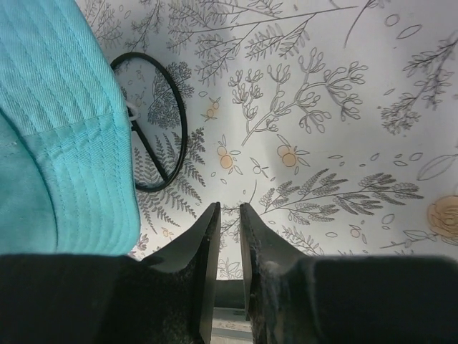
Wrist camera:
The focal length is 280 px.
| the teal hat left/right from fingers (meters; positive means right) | -0.094 |
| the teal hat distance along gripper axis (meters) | 0.009 |
